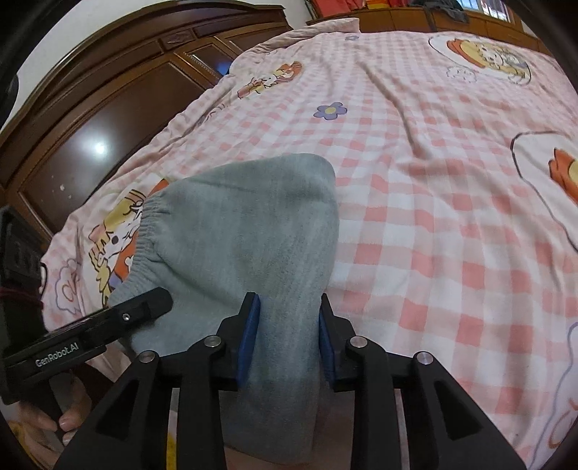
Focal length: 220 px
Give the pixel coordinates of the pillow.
No pillow in view, so I can't say.

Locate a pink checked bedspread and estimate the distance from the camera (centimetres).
column 415, row 203, 14.6 cm

